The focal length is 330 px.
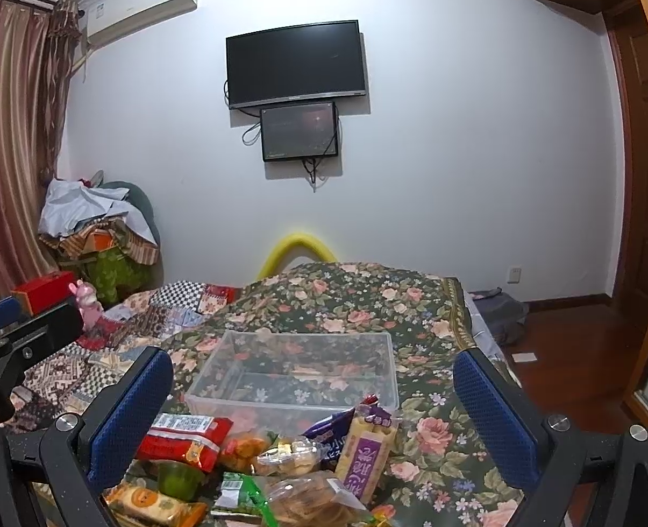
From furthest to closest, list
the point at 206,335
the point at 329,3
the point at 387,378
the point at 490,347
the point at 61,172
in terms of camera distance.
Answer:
the point at 61,172 > the point at 329,3 > the point at 490,347 > the point at 206,335 > the point at 387,378

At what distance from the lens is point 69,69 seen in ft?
5.06

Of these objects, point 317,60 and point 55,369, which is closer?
point 55,369

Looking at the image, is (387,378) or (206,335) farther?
(206,335)

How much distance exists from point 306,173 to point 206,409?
151.1 centimetres

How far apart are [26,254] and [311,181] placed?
5.661 ft

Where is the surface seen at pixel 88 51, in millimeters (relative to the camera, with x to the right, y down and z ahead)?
(-1660, -1508, 1558)

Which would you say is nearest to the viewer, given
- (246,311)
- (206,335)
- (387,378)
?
(387,378)

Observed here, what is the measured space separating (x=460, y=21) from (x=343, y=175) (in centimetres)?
115.7

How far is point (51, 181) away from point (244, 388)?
1970mm

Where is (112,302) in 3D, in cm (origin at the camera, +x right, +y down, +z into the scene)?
(-112.5, 21.0, 150.8)

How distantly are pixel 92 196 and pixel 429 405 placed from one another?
6.505 feet

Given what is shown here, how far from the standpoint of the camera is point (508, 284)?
180.8 centimetres

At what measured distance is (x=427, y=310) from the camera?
80.3cm

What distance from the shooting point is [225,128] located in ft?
5.52

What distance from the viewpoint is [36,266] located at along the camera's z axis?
1393mm

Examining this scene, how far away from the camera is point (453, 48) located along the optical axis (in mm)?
1436

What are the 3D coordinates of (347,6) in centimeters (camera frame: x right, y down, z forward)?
(14.3, -139.6, 141.7)

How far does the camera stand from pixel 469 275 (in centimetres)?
181.4

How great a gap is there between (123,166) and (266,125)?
100.4 centimetres

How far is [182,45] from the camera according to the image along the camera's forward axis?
154.6 centimetres

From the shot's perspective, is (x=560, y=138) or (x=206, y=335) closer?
(x=206, y=335)

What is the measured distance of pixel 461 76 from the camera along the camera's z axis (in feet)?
4.86
